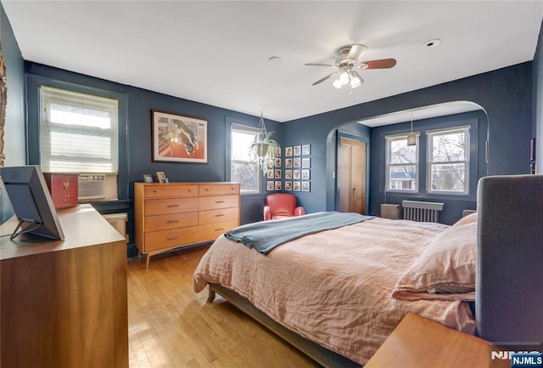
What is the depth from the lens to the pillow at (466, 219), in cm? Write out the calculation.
Opposite edges: (453, 225), (477, 219)
Real size across the line of sight: about 17.6 cm
Apparent size = sqrt((477 - 453)^2 + (225 - 219)^2) = 25 px
Focal length: about 230 px
Distance from the camera = focal length * real size / apparent size = 230 * 17.6 / 25 = 161.9 cm
